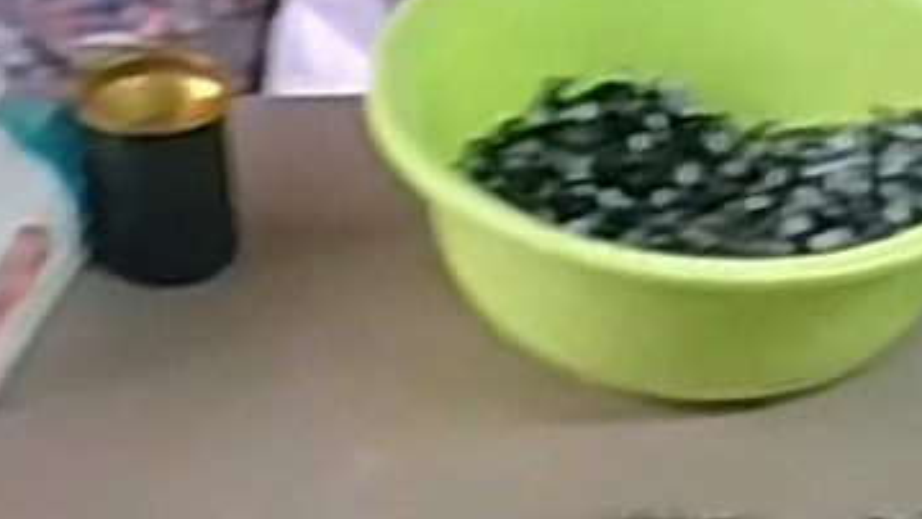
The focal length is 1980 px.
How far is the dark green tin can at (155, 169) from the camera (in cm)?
101.8
